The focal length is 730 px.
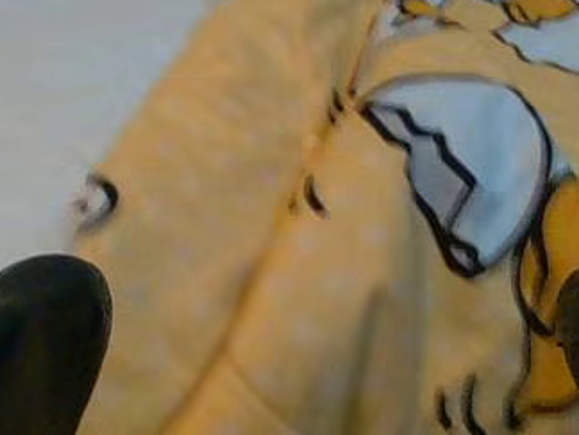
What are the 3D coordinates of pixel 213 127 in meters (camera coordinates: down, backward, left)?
(-0.048, -0.395, 0.041)

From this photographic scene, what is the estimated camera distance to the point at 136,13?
0.67 m

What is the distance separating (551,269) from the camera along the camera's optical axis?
1.156 feet

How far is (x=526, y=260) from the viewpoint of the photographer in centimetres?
35.7

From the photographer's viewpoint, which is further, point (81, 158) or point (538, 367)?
point (81, 158)

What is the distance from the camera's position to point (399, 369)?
33.3cm

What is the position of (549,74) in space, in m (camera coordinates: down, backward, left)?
(-0.111, -0.572, -0.203)

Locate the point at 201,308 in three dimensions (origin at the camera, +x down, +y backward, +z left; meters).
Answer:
(0.041, -0.324, 0.039)

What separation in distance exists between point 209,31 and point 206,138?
12.7 centimetres

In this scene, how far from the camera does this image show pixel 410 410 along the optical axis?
336 mm

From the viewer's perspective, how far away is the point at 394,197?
0.35 metres

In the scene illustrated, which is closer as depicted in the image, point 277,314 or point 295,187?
point 277,314

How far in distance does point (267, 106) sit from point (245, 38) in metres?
0.07

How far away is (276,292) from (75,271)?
0.738 feet

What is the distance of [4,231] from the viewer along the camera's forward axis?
15.67 inches

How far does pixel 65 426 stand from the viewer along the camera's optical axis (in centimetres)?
9.0

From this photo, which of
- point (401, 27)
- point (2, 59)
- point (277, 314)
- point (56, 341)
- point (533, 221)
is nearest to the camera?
point (56, 341)

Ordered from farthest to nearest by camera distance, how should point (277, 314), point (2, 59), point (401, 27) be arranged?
point (2, 59)
point (401, 27)
point (277, 314)

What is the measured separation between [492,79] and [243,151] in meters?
0.14

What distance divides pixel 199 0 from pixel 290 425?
507 mm

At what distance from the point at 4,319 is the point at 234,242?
0.884ft

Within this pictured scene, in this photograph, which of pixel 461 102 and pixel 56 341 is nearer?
pixel 56 341

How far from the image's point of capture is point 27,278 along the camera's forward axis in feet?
0.30
